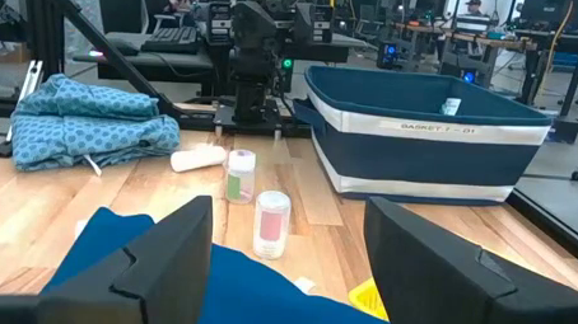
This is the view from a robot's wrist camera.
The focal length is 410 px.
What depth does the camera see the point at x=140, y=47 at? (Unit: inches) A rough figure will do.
44 in, roughly.
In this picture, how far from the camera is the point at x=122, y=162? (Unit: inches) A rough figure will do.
Roughly 23 in from the viewpoint.
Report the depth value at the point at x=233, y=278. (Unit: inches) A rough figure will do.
About 9 in from the camera.
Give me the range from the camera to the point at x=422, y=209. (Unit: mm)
Its depth is about 556 mm.
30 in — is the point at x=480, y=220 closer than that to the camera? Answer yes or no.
yes
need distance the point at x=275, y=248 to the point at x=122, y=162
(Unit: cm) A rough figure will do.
That's roughly 29 cm.
